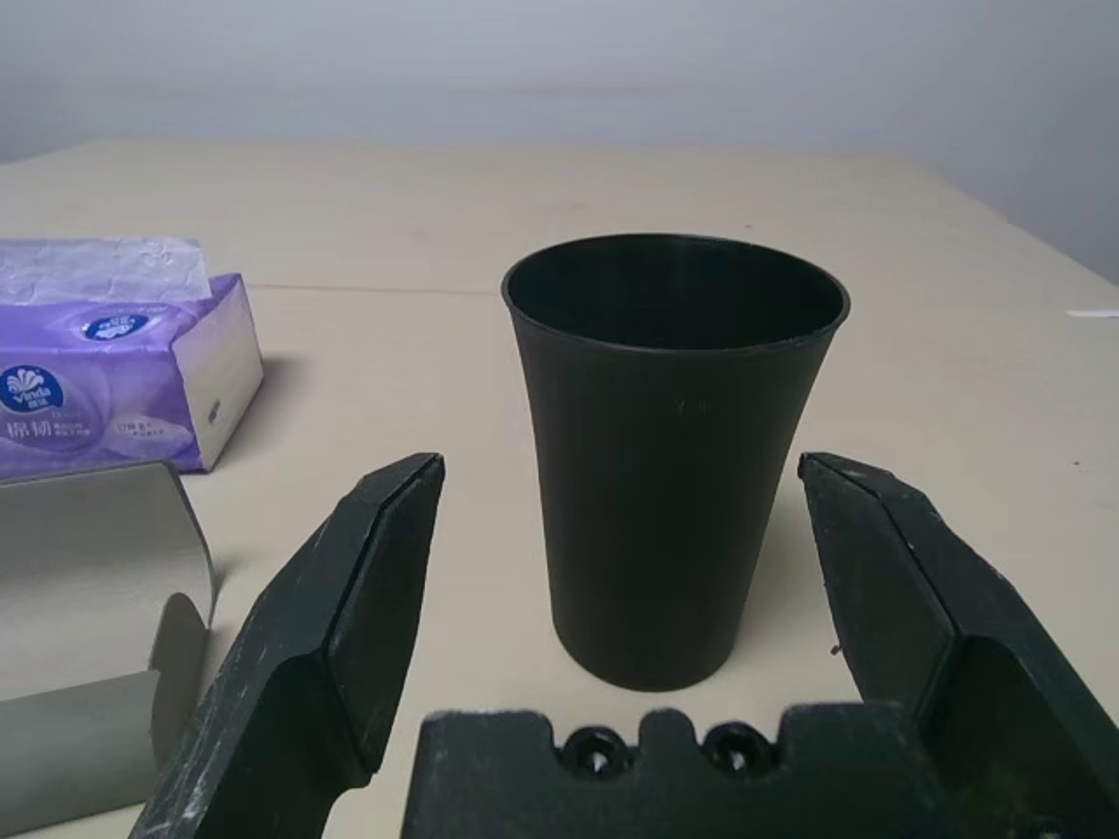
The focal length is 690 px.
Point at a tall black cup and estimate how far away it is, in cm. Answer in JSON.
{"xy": [677, 394], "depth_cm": 14.1}
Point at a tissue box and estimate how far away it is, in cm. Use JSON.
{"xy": [107, 383], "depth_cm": 27.1}
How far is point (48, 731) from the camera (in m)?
0.160
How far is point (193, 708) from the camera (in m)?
0.194
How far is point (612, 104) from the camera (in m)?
1.061
